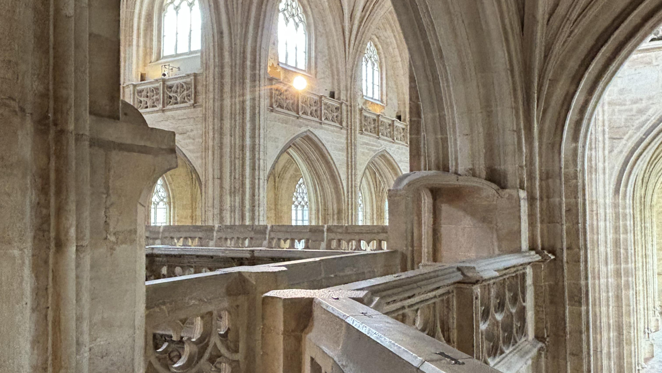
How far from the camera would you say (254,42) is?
41.5 feet

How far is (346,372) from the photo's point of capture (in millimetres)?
1881

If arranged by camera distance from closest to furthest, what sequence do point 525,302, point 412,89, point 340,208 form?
point 525,302 → point 412,89 → point 340,208

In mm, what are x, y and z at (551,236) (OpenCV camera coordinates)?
(2425, 553, 6262)

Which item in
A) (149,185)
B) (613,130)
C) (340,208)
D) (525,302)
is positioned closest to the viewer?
(149,185)

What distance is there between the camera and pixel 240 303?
8.82 ft

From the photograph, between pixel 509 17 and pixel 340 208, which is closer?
pixel 509 17

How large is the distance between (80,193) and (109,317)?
0.47 m

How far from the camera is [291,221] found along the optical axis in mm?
19625

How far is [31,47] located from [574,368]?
6.25m

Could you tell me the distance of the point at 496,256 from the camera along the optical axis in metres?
4.89

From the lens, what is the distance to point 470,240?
584cm

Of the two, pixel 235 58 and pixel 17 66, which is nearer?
pixel 17 66

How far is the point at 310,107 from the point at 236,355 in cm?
1239

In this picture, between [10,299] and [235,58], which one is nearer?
[10,299]

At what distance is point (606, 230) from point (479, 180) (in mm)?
5055

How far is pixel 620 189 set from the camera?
394 inches

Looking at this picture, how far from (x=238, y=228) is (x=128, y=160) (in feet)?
24.4

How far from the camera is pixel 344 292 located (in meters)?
2.51

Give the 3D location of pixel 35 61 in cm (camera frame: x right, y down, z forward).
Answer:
(-96, -40, 185)

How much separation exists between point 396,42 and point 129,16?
844 centimetres

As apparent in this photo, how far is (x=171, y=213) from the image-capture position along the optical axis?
1722 centimetres

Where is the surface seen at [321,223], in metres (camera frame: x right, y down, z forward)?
(-0.26, 1.04, 16.02)
